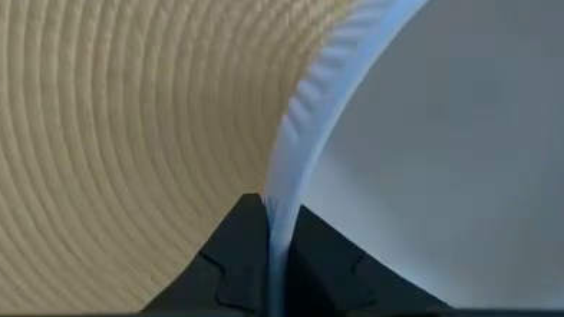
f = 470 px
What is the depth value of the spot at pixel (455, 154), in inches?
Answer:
Approximately 5.4 inches.
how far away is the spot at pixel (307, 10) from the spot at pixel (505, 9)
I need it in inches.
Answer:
Approximately 2.7 inches.
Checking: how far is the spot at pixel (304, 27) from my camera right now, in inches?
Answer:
Approximately 6.6 inches.
